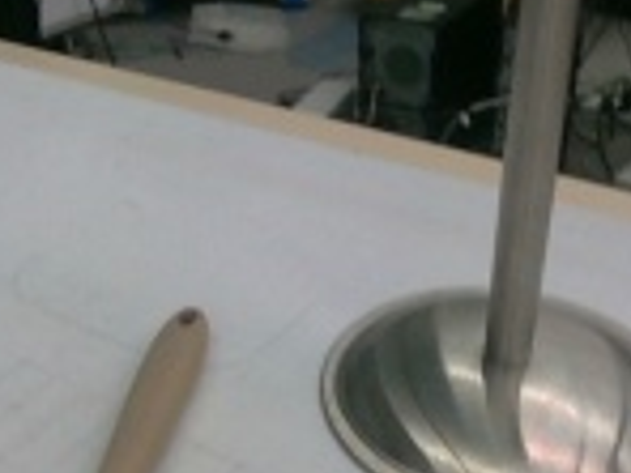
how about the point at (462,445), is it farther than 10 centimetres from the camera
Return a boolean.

true

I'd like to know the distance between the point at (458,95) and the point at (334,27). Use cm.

~105.6 centimetres

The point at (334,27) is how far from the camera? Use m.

Maybe 2.818 metres.

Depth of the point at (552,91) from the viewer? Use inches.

About 12.2 inches from the camera.

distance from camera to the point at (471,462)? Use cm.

About 33.5 centimetres from the camera.

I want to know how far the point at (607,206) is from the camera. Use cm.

That's 51.2 centimetres.

